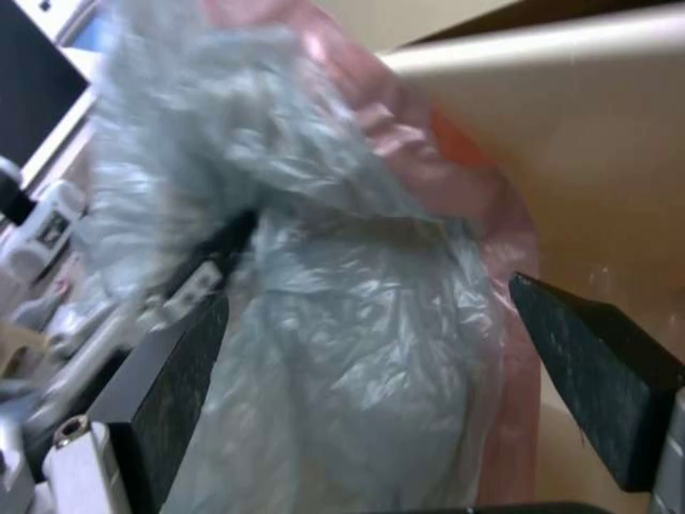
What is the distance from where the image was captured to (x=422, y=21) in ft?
1.162
